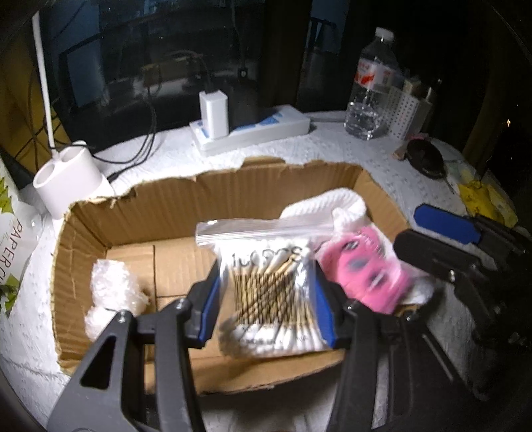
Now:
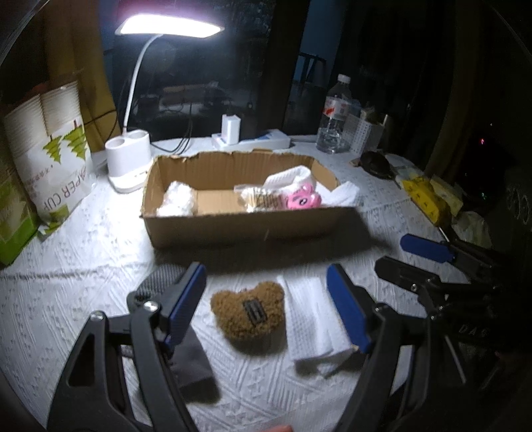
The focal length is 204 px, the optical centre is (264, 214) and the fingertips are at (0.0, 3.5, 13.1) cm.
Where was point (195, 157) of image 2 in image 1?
[130, 195]
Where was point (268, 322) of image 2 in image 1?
out of view
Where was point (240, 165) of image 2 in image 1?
[222, 192]
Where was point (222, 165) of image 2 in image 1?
[186, 198]
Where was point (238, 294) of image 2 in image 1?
out of view
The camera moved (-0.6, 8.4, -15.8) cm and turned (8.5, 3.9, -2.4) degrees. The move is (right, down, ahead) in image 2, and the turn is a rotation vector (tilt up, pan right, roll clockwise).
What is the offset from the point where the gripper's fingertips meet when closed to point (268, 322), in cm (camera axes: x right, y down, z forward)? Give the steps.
Same point in image 1: out of view, so can't triangulate
Depth ≈ 16.7 cm
Right of the camera ≈ 0.4 cm
Down from the camera ≈ 9.9 cm
From the fingertips = (right, down, depth) - fingertips = (0.4, 9.9, 16.7) - (0.0, 3.5, 13.1) = (0.4, 6.4, 3.6) cm
Between the fingers? no
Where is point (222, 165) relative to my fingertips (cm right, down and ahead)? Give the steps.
Same point in image 1: (186, 198)
Lens distortion: small
Without the rotation = (186, 198) rotated by (-8.5, -3.9, 2.4) degrees = (170, 225)
Parallax in y = 225 - 165 = 60 px
Pixels from centre = 225 - 214 = 11 px
Depth = (focal length · move down - pixels from centre · move ahead) / parallax = (204 · 8.4 - 11 · (-15.8)) / 60 = (1713.6 - (-173.8)) / 60 = 1887.4 / 60 = 31.5 cm
Right of the camera ≈ -6.7 cm
Down from the camera ≈ -7.7 cm
From the fingertips = (right, down, depth) - fingertips = (-6.7, -7.7, 31.5) - (0.0, 3.5, 13.1) = (-6.7, -11.2, 18.4) cm
Between the fingers? no
